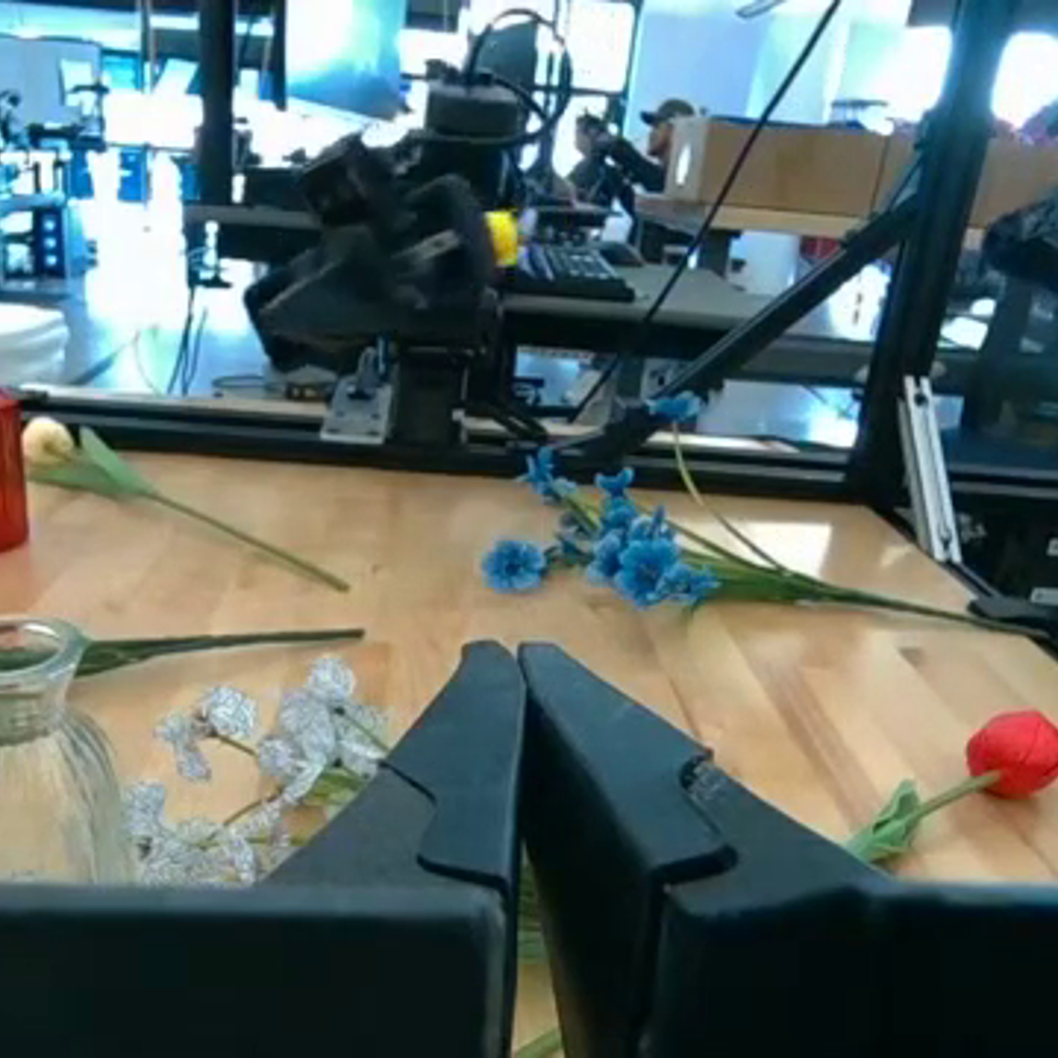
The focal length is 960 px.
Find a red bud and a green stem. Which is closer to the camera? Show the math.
Red bud: at (1021, 747), depth ≈ 39.5 cm
Green stem: at (160, 498), depth ≈ 65.5 cm
Comparison: 39.5 < 65.5
Closer: red bud
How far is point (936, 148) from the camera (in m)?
0.684
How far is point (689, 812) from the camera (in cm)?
6.7
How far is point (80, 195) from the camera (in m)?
4.568
